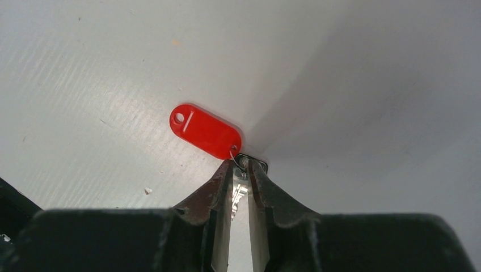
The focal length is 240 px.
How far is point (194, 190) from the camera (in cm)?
16.5
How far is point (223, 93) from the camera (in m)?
0.149
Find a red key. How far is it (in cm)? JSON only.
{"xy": [199, 127], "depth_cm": 15.3}
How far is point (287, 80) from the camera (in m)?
0.143
